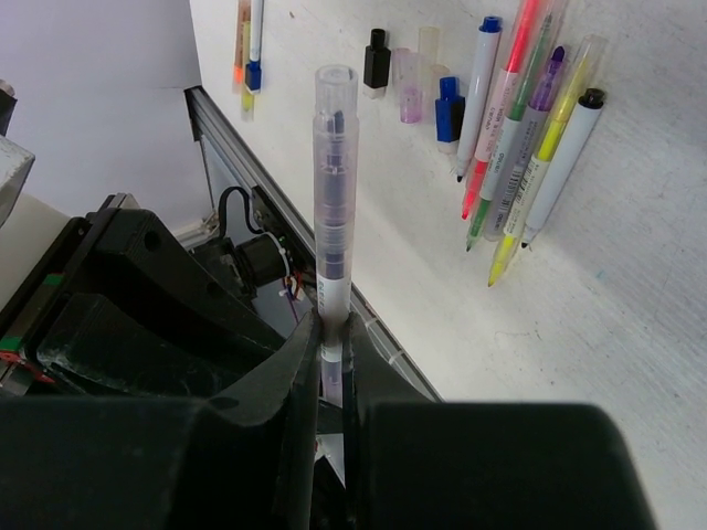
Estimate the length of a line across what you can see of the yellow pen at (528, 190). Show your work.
Real size ≈ 14.2 cm
Edge pixels: (488, 283), (597, 36)
Apparent size = sqrt((597 - 488)^2 + (283 - 36)^2) = 270 px
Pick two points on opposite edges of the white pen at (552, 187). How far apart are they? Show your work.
Real size ≈ 8.6 cm
Edge pixels: (525, 247), (597, 89)
Apparent size = sqrt((597 - 525)^2 + (247 - 89)^2) = 174 px
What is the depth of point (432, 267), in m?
0.326
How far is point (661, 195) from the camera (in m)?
0.172
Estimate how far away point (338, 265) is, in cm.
11.8
